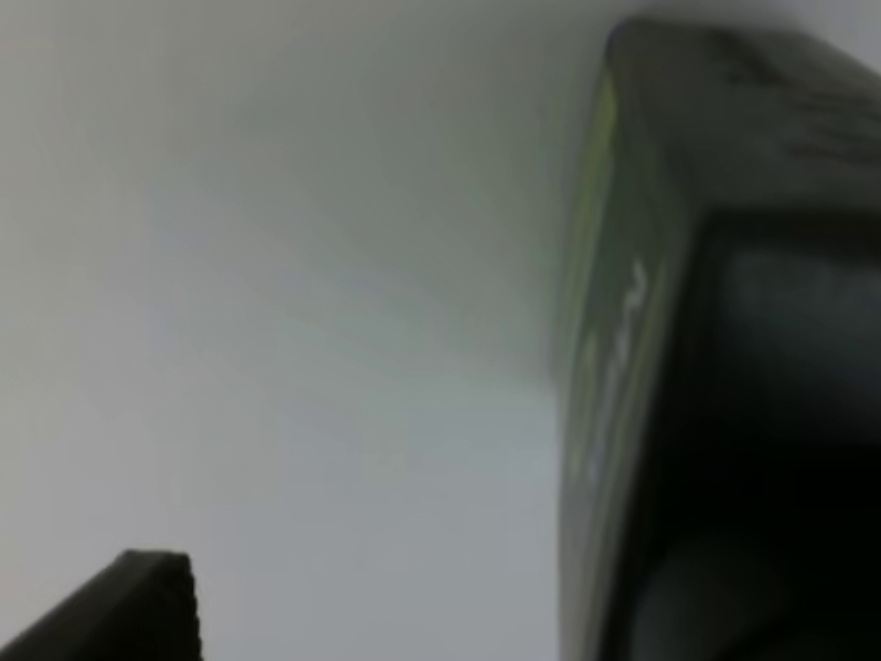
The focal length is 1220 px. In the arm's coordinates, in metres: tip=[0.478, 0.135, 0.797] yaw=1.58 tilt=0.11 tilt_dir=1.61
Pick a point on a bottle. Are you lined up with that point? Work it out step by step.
Bottle: pixel (859, 363)
Spot straight below the gripper: (513, 302)
Offset right in the picture ≈ 0.016 m
Offset up in the picture ≈ 0.036 m (as if seen from straight overhead; perspective puts the point's pixel below the landing spot)
Picture right, in the arm's axes = (cos(yaw), sin(yaw)) = (cos(1.58), sin(1.58)) = (-0.009, 1.000)
Picture up, in the arm's axes = (-sin(yaw), cos(yaw)) = (-1.000, -0.009)
Move = offset right × picture right + offset up × picture up = 0.016 × (-0.009, 1.000) + 0.036 × (-1.000, -0.009) = (-0.036, 0.016) m
Target = tip + move = (0.478, 0.135) + (-0.036, 0.016) = (0.442, 0.151) m
Length of the move = √((-0.036)² + 0.016²) = 0.039 m
Lined up (within 0.02 m)? 0.039 ≥ 0.02, so no
